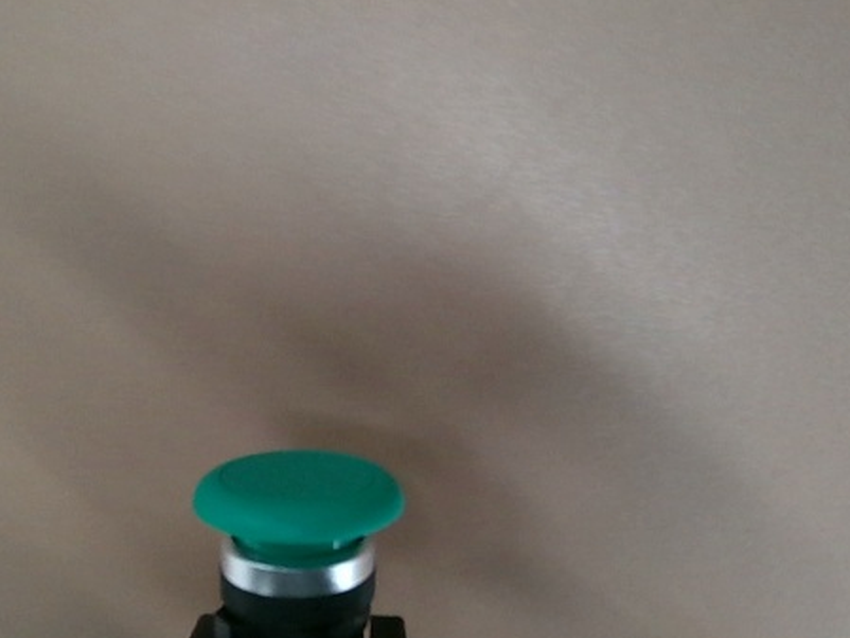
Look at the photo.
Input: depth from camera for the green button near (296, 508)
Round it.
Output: 13 cm or so.
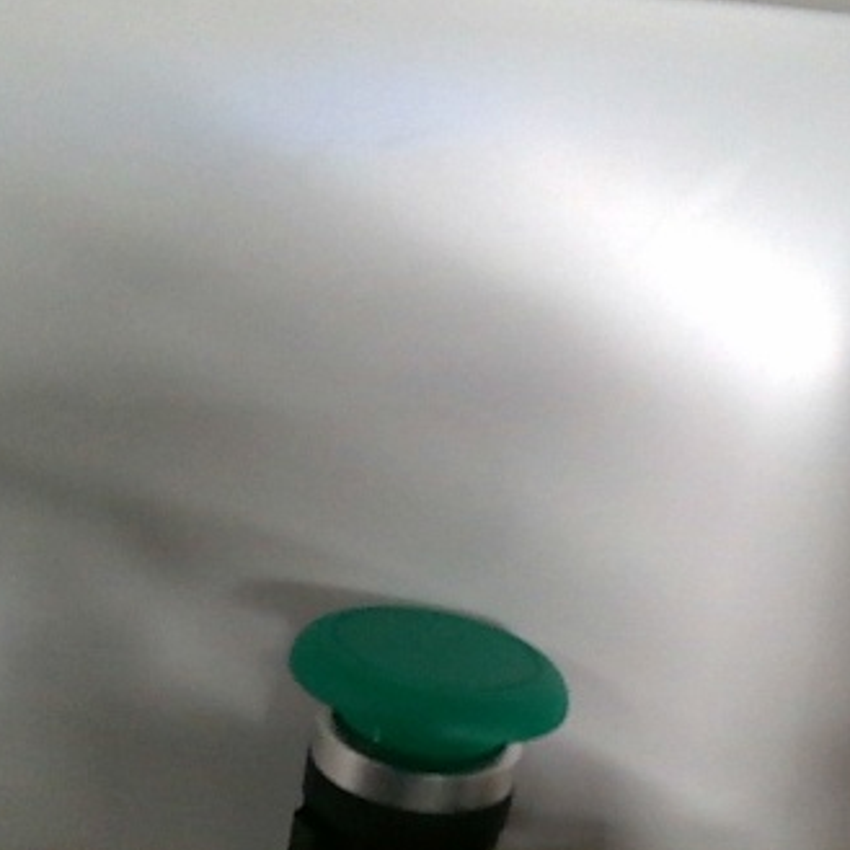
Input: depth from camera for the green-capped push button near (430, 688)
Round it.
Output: 14 cm or so.
